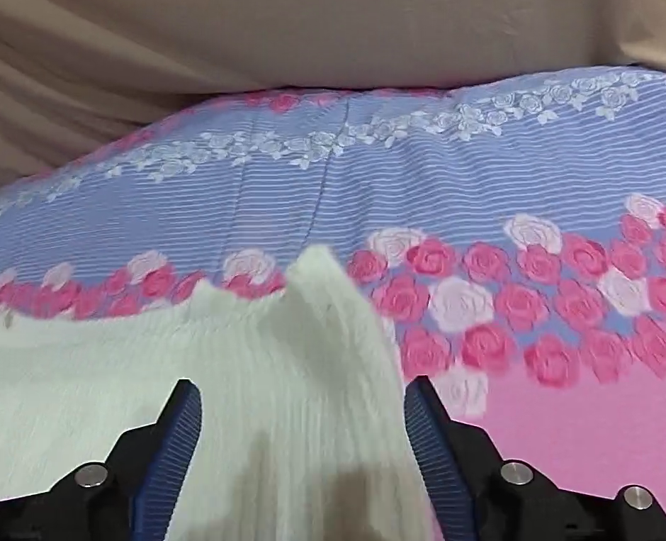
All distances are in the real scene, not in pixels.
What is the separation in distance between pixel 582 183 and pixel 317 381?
0.234 meters

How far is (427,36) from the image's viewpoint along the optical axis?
0.388 metres

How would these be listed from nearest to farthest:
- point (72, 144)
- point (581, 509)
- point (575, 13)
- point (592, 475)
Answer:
1. point (581, 509)
2. point (592, 475)
3. point (575, 13)
4. point (72, 144)

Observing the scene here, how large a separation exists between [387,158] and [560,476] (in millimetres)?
255

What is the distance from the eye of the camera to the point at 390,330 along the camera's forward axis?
8.86 inches

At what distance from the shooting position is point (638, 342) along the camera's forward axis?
0.189 metres

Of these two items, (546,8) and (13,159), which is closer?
(546,8)

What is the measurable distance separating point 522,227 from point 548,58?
25.3 cm

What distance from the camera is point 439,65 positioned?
0.413 m

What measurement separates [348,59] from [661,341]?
0.378 metres

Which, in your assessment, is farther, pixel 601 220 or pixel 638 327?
pixel 601 220

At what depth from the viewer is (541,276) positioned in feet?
0.758

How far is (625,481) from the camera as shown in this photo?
0.468ft

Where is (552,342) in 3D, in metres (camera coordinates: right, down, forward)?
(0.111, 0.036, 0.201)

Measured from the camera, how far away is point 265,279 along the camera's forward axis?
269mm

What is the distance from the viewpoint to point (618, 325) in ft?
0.651

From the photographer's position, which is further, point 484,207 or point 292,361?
point 484,207

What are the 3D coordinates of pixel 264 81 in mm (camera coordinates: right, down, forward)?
(-72, -207, 447)

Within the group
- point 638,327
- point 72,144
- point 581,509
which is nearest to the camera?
point 581,509

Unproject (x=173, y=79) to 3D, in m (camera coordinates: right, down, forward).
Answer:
(-0.176, -0.217, 0.438)

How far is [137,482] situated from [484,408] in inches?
6.16

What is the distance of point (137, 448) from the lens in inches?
3.28

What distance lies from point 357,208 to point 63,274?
24.6 cm
